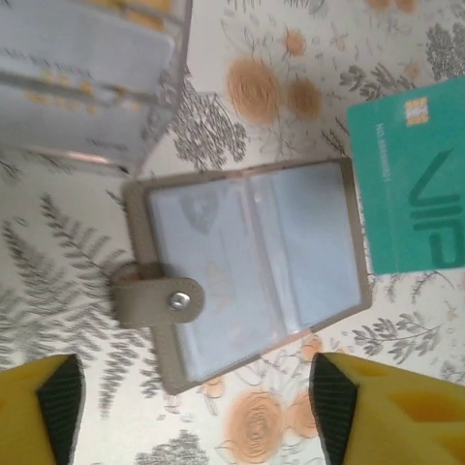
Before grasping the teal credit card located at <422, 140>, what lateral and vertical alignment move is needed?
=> Slide 10.3 cm to the right and 3.6 cm up.
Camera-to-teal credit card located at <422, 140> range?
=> Looks like 16.8 cm.
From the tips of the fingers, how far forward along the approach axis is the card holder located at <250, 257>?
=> 10.9 cm along the approach axis.
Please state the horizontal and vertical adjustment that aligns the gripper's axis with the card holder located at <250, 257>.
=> In the end effector's frame, pointing the fingers straight at the card holder located at <250, 257> calls for a shift of 3.0 cm to the right and 2.9 cm down.
